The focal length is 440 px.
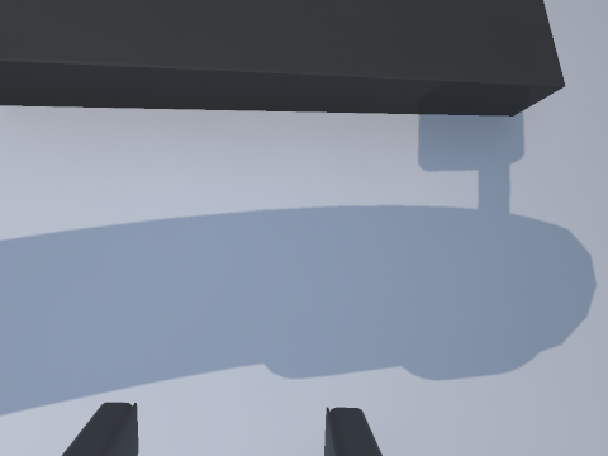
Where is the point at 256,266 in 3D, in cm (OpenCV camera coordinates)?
(-2.1, 1.7, 19.2)

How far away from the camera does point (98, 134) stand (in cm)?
18.1

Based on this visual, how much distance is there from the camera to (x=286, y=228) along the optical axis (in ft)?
0.660

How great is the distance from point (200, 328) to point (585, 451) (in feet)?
0.650

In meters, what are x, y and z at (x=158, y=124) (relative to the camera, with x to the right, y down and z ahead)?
(-0.064, -0.045, 0.191)

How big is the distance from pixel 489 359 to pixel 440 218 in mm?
71

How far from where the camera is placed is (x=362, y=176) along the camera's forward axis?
221mm

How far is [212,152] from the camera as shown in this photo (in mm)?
197

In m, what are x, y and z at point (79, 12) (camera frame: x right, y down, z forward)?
(-0.081, -0.078, 0.155)

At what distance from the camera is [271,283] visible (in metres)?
0.193

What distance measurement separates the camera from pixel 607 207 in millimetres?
271

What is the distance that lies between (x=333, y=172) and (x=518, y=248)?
0.355 ft

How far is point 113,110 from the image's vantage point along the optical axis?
0.608ft

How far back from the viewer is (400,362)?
206mm

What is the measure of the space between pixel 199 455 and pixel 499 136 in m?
0.221

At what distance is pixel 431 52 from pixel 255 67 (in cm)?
8.4

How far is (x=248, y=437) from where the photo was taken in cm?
17.6
